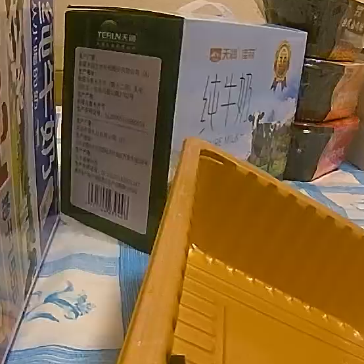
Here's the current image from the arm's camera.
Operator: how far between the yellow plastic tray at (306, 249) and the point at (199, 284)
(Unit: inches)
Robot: 3.2 inches
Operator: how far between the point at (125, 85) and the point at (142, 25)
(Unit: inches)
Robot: 2.0 inches
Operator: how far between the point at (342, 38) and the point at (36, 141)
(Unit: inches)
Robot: 17.4 inches
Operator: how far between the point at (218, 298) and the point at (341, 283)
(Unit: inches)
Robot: 3.9 inches
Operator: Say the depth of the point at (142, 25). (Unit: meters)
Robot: 0.369 meters
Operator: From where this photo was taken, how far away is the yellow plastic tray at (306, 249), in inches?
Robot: 12.7 inches
